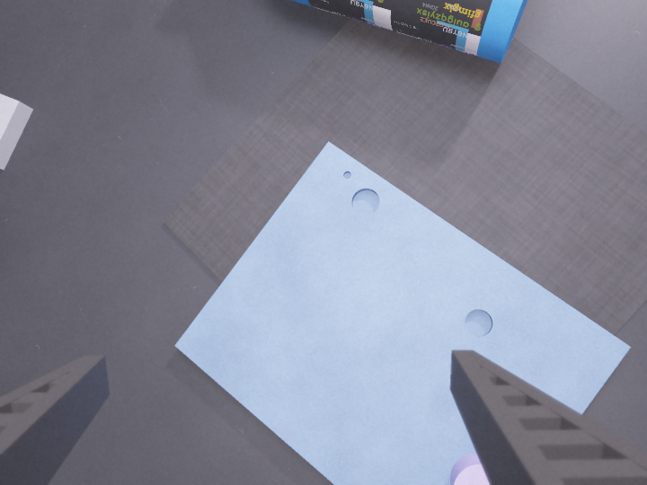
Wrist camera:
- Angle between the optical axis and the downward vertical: 14 degrees
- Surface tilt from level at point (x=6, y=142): 90 degrees
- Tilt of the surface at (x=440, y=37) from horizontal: 88 degrees
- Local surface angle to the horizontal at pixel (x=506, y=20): 50 degrees
